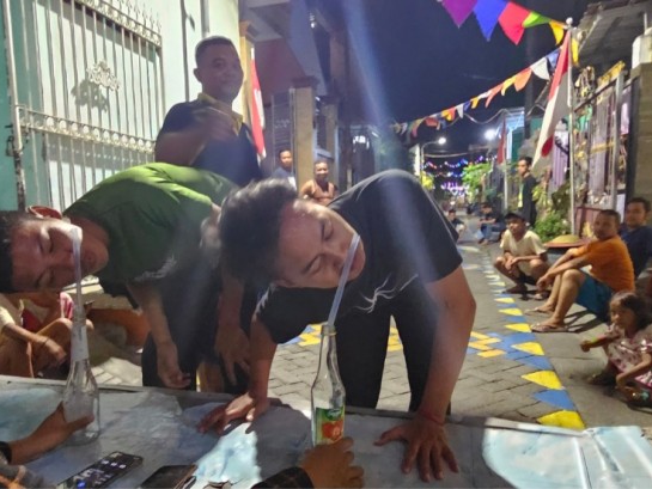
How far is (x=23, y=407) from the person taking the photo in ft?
5.39

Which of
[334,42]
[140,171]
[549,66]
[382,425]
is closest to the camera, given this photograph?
[382,425]

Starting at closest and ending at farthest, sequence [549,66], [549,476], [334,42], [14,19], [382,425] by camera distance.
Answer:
[549,476]
[382,425]
[14,19]
[549,66]
[334,42]

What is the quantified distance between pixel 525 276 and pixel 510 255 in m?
0.40

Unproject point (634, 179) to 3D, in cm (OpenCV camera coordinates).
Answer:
(381, -80, 643)

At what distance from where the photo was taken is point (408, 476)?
1220 mm

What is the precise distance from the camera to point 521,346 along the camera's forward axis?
4.48m

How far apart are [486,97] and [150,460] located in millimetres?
10317

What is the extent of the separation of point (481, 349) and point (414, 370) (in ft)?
9.13

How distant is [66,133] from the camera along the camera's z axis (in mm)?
3382

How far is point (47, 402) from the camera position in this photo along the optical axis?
1672 mm

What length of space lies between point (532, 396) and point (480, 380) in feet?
1.28

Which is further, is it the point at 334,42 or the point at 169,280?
the point at 334,42

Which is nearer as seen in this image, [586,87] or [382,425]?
[382,425]

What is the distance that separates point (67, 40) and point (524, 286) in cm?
592

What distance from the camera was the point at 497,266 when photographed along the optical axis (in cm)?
731

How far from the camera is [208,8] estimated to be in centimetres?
516

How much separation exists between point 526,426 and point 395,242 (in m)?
0.64

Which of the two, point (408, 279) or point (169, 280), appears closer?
point (408, 279)

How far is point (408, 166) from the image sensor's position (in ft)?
80.1

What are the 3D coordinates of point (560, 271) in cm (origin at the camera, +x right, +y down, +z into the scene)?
(232, 27, 510)

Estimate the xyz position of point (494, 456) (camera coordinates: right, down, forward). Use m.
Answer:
(0.43, 0.54, 1.30)

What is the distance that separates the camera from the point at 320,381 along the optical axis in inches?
50.4
